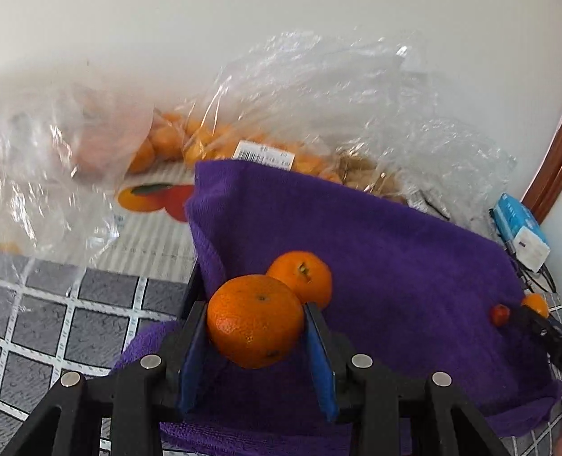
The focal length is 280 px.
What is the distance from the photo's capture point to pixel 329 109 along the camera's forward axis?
29.0 centimetres

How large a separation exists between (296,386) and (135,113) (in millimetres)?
266

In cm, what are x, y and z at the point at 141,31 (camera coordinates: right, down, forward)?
(-15.8, -23.9, 23.6)

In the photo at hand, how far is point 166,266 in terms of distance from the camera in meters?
0.18

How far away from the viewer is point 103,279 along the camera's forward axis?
0.14m

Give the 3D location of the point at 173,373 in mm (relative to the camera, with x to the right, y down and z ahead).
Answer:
(-30, 42, 67)

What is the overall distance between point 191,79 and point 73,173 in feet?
0.64

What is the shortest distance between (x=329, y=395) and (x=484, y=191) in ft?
1.36

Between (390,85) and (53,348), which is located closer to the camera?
(53,348)

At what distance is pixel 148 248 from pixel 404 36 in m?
0.38

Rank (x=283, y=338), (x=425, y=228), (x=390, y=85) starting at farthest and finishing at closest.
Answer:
1. (x=390, y=85)
2. (x=425, y=228)
3. (x=283, y=338)

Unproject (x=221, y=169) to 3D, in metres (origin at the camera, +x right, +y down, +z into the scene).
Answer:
(-0.047, -0.048, 0.214)

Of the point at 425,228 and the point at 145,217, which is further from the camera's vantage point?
the point at 425,228

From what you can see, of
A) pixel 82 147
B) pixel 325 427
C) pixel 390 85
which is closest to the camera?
pixel 325 427

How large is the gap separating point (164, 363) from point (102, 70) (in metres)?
0.36

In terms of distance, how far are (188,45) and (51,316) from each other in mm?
308

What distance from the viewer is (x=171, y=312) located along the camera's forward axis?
146 millimetres

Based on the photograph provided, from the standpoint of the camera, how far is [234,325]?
0.310 feet

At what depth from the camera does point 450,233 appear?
0.26m

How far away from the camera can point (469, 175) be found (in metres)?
0.32

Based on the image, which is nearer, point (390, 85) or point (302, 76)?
point (302, 76)

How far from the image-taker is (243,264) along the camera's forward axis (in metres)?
0.18

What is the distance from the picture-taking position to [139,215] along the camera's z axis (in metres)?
0.20
